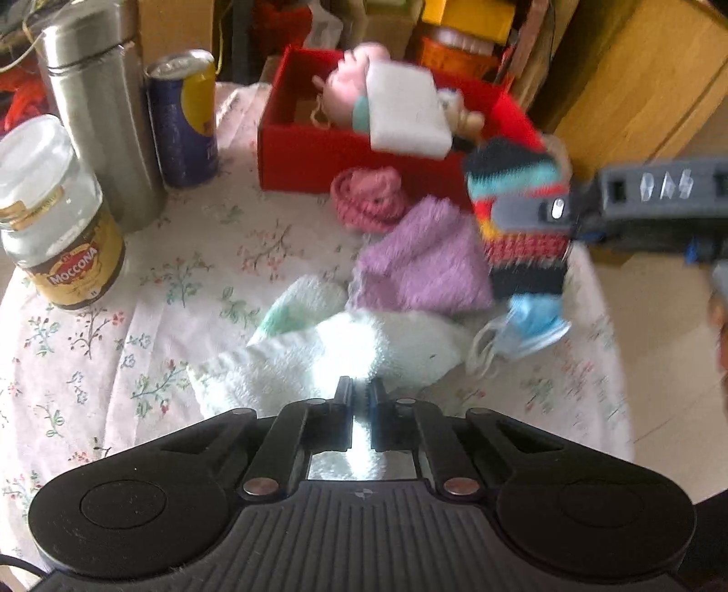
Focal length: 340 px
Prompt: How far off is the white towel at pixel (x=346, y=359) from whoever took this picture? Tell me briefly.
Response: I'd estimate 16.5 centimetres.

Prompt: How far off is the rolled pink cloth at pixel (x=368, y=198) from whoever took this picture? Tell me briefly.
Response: I'd estimate 23.6 centimetres.

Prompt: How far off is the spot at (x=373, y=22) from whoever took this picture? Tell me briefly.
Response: I'd estimate 52.8 centimetres.

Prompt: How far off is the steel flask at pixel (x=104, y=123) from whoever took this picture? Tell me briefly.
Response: I'd estimate 14.1 centimetres.

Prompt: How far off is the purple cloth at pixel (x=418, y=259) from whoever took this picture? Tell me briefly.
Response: I'd estimate 23.8 centimetres.

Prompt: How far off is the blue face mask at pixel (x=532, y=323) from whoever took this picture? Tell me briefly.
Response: I'd estimate 24.8 centimetres.

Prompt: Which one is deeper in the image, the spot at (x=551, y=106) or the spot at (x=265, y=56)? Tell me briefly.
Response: It would be the spot at (x=551, y=106).

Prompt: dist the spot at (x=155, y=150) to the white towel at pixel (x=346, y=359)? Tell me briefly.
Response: That's roughly 22.4 centimetres.

